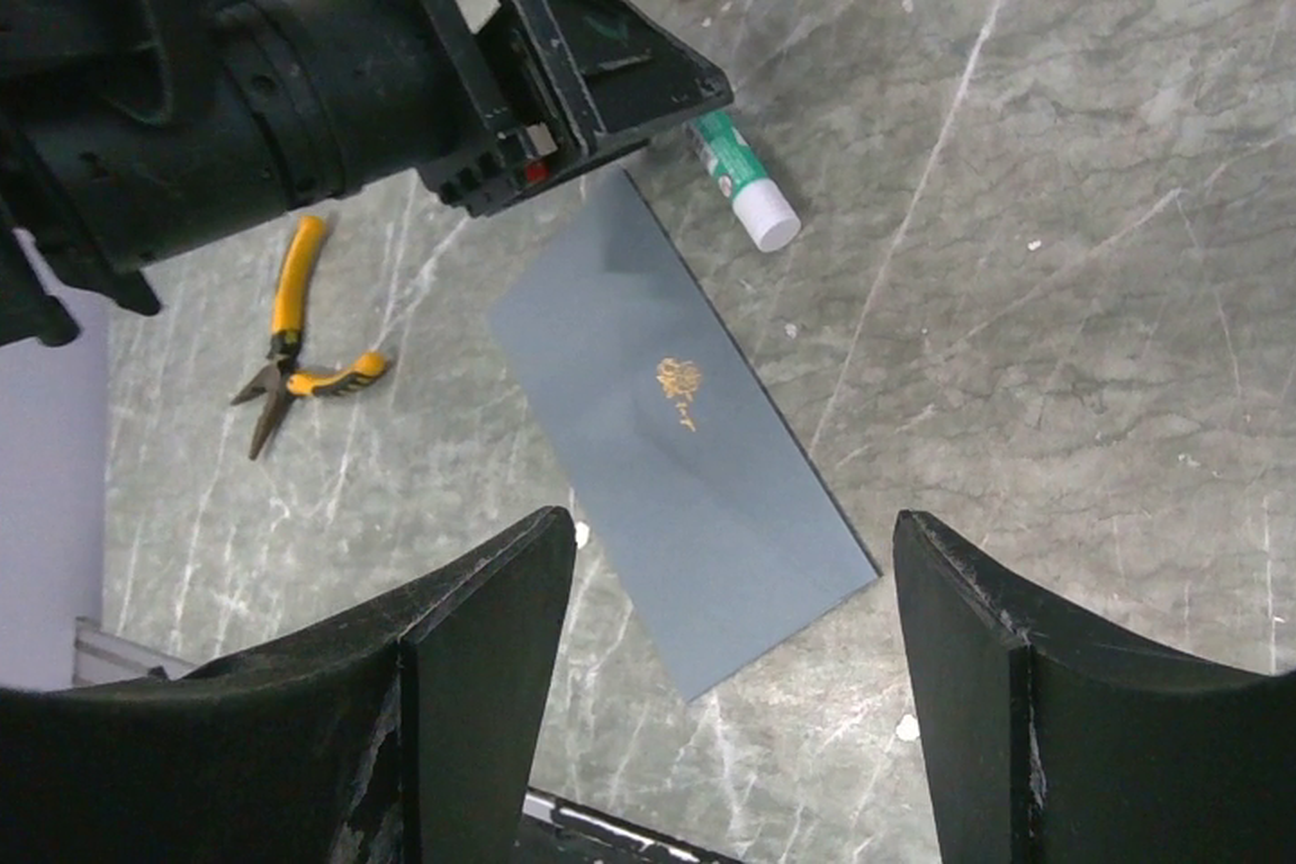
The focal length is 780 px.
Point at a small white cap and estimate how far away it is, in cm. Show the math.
Pixel: (764, 211)
Endpoints: (747, 185), (786, 244)
Span in the image = √((786 - 747)² + (244 - 185)²) = 71 px
Actual span ≈ 2.7 cm
Depth = focal length · actual span / span in the image = 780 · 2.7 / 71 = 29.7 cm
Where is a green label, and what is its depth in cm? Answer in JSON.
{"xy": [731, 162], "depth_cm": 30.5}
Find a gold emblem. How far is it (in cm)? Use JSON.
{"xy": [679, 373], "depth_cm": 34.6}
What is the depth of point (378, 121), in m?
0.23
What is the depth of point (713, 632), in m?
0.33
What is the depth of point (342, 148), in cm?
22.8
